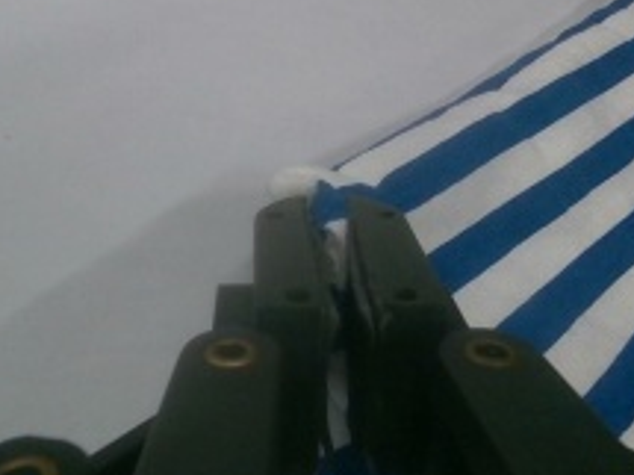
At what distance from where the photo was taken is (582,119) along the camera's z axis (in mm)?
167

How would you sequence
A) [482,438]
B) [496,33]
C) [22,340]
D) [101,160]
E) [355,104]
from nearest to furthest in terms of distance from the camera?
[482,438] → [22,340] → [101,160] → [355,104] → [496,33]

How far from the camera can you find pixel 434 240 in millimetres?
121

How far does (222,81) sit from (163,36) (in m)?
0.018

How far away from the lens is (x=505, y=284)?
0.121m

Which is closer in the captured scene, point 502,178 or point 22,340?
point 22,340

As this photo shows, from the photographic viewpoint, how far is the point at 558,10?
0.693 feet

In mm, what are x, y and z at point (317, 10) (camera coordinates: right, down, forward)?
(0, -62, 173)

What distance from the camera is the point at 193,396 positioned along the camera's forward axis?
0.212 ft

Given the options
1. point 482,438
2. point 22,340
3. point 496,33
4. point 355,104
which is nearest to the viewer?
point 482,438

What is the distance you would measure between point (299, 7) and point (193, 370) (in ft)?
0.421

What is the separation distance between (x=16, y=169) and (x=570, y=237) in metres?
0.112

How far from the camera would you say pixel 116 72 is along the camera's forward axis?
5.48 inches

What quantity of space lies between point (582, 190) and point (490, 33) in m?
0.066

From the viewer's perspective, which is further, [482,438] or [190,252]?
[190,252]

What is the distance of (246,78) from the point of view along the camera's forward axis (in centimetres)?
15.1

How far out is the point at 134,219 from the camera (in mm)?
121

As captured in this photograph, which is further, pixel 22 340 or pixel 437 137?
pixel 437 137

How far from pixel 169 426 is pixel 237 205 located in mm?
74

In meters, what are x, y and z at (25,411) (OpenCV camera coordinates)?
(-0.046, 0.027, 0.098)

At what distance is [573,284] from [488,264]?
1.9 centimetres

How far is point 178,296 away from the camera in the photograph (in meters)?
0.116

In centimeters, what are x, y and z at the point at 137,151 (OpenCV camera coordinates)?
(-3.7, -1.8, 13.0)
